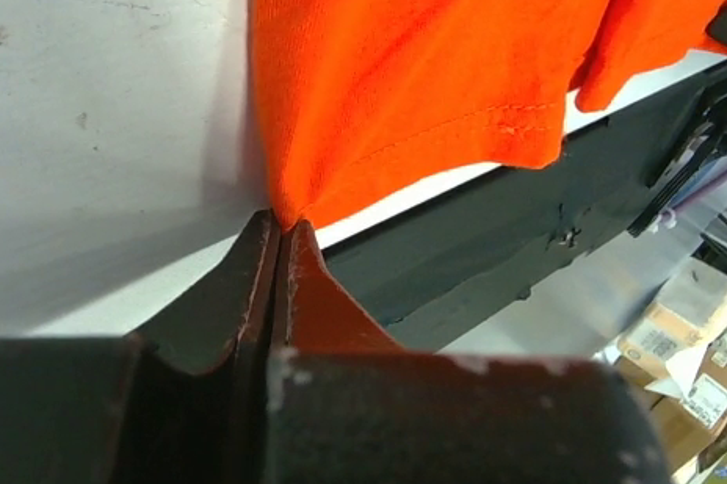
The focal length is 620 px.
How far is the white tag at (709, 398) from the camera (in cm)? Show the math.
Actual size ≈ 9.5 cm
Edges: (696, 415), (720, 384)
Size in pixels = √((720 − 696)² + (415 − 384)²) = 39 px
Depth = focal length × actual size / size in pixels = 620 × 9.5 / 39 = 151.0 cm
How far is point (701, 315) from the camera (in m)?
0.759
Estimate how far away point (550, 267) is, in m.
0.358
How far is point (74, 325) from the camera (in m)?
0.136
